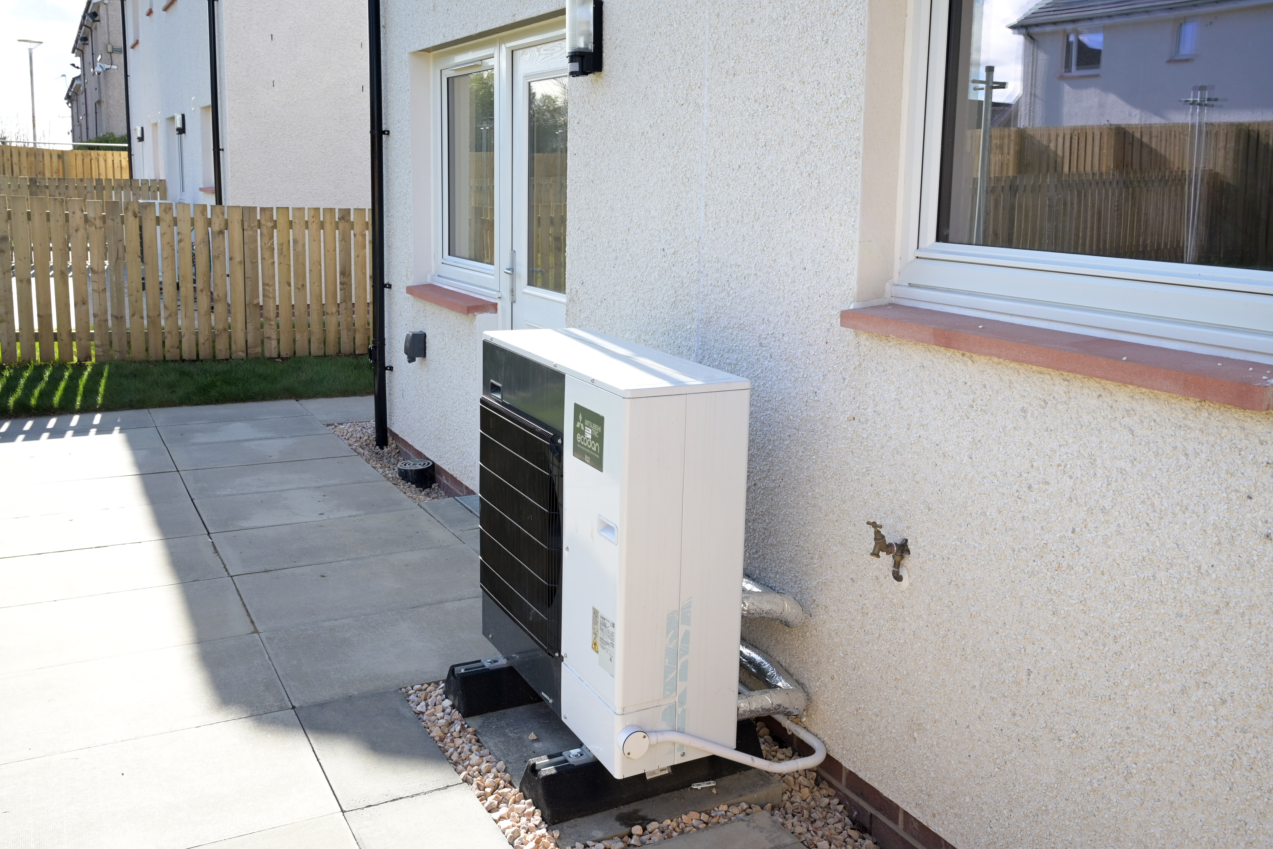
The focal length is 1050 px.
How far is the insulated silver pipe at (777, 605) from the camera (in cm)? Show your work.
Edge pixels: (741, 592), (803, 621)
Physical size ≈ 21.5 cm
Size in pixels = √((803 - 741)² + (621 - 592)²) = 68 px
Depth = focal length · physical size / size in pixels = 1050 · 21.5 / 68 = 332.0 cm
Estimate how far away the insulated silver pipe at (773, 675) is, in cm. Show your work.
Edge pixels: (741, 640), (741, 720)
Physical size ≈ 25.9 cm
Size in pixels = 720 - 640 = 80 px
Depth = focal length · physical size / size in pixels = 1050 · 25.9 / 80 = 339.9 cm
